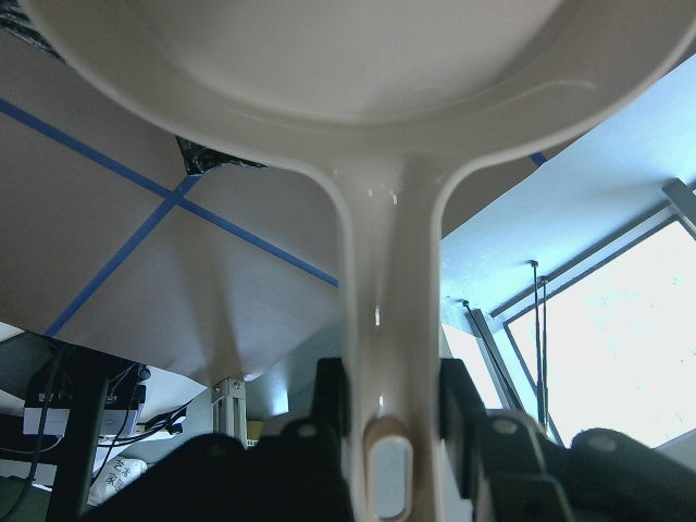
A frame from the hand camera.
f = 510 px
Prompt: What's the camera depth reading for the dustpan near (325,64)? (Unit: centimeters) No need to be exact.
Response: 19 cm

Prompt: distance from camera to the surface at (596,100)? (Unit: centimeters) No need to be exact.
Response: 16 cm

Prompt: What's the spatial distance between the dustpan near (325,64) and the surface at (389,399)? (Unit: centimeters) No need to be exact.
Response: 12 cm

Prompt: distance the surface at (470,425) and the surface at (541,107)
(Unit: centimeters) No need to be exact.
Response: 11 cm

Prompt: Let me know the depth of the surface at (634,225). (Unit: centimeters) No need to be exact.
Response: 183 cm

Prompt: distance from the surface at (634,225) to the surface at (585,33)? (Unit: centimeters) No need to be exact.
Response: 188 cm

